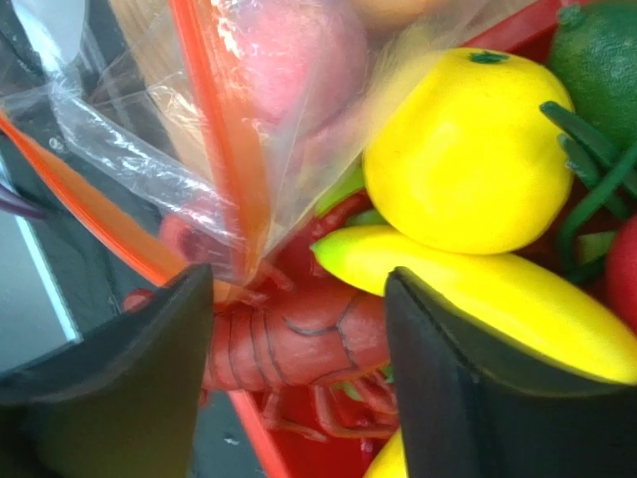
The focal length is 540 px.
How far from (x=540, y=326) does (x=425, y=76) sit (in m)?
0.099

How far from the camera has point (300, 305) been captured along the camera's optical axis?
26.1 centimetres

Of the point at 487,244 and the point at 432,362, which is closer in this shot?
the point at 432,362

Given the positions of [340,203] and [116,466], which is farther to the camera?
[340,203]

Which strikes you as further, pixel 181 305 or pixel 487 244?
pixel 487 244

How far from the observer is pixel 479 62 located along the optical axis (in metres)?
0.190

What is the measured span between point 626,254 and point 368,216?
0.104 metres

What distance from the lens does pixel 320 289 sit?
26.3cm

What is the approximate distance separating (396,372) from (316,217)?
0.151 metres

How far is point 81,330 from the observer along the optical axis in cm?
43.5

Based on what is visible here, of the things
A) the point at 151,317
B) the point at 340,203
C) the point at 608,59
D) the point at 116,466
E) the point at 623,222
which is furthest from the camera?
the point at 340,203

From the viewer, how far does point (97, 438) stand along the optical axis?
6.3 cm

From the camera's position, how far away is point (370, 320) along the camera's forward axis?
248 mm

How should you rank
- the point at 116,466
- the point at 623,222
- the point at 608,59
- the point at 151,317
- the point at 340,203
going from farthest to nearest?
the point at 340,203
the point at 623,222
the point at 608,59
the point at 151,317
the point at 116,466

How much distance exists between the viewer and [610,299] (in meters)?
0.217

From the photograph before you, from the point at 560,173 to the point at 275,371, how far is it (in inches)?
6.14

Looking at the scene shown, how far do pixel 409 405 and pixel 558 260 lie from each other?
0.156 metres

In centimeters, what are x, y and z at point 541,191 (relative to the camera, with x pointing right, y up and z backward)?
(7.7, 1.7, -18.8)

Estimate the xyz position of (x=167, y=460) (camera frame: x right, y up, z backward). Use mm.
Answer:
(-27, -39, -95)

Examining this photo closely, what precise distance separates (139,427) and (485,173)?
14.3 centimetres

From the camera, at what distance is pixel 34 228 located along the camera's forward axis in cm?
43.5

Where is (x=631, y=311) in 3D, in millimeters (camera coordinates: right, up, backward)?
(116, -27, -205)

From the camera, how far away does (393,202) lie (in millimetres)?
204
